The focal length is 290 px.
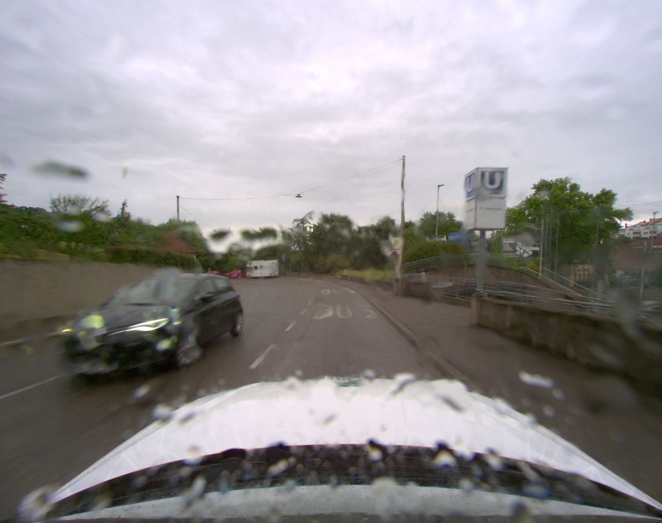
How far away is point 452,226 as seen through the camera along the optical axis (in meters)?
62.4

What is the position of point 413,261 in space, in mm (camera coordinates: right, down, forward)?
(5830, 39, 20226)

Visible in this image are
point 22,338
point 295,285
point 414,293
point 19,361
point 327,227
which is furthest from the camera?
point 327,227

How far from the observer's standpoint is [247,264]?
49.7 meters

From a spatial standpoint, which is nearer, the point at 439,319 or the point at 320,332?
the point at 320,332

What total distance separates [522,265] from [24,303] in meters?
30.1

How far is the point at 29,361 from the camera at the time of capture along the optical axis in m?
5.10

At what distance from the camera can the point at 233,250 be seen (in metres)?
64.5

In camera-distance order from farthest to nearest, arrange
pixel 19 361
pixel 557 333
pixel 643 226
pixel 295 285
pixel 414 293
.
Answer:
pixel 295 285, pixel 643 226, pixel 414 293, pixel 19 361, pixel 557 333

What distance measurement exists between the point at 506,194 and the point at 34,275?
13.4 metres

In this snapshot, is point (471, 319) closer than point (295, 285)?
Yes

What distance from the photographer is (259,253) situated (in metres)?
53.0

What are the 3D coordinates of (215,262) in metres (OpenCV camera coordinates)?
(-23.25, 0.21, 58.26)

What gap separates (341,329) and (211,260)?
180ft

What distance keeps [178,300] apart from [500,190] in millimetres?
7463

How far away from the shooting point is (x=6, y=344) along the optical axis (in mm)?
6261

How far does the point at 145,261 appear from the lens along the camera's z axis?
541 inches

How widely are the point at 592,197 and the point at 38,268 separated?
2497 inches

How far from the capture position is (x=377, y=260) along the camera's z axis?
56.6 m

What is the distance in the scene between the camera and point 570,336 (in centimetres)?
428

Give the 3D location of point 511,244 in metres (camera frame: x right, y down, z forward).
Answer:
(16.57, -1.50, 26.21)

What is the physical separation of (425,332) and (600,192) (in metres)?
61.1
